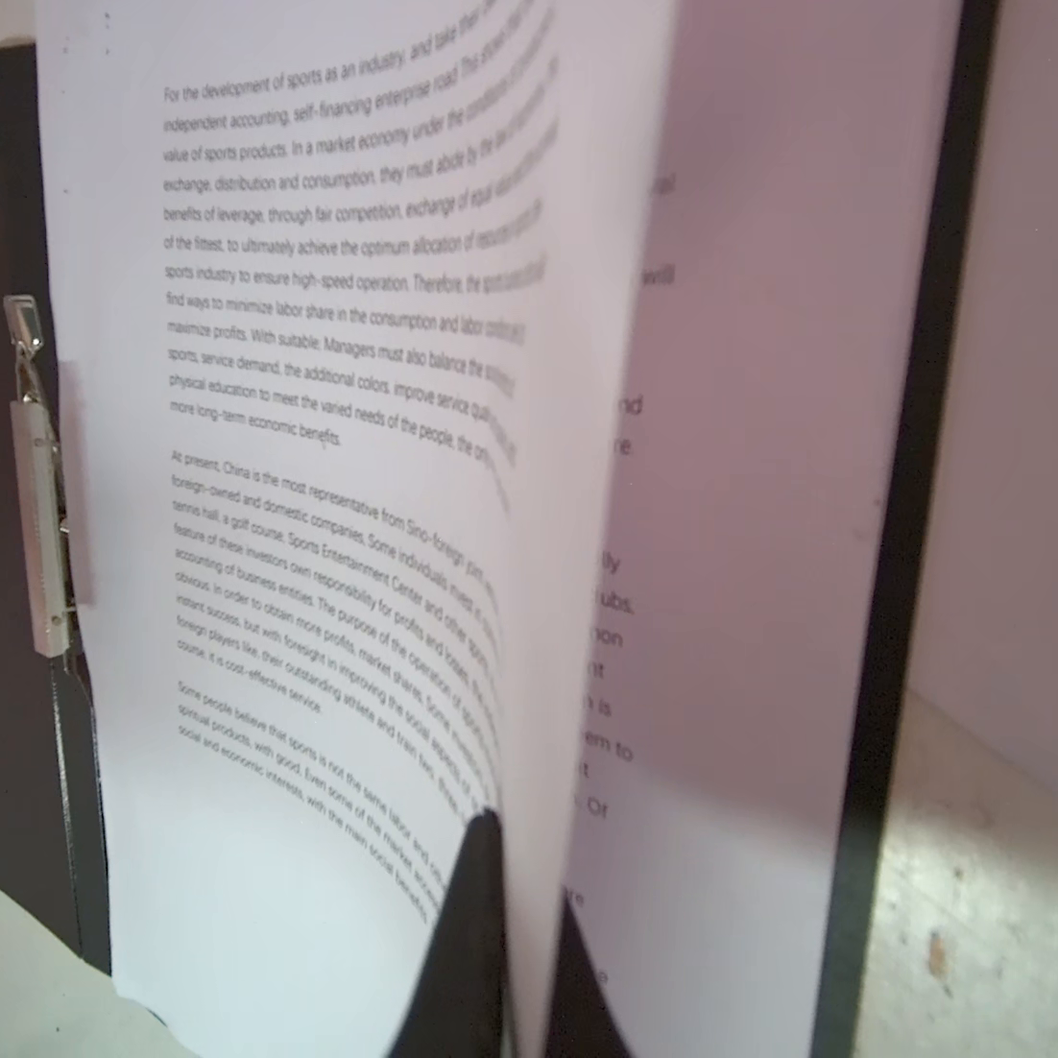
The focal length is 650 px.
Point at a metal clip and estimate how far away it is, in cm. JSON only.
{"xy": [34, 436], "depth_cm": 19.1}
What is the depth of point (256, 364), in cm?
16.0
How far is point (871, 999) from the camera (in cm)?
10.2
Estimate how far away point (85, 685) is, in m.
0.225
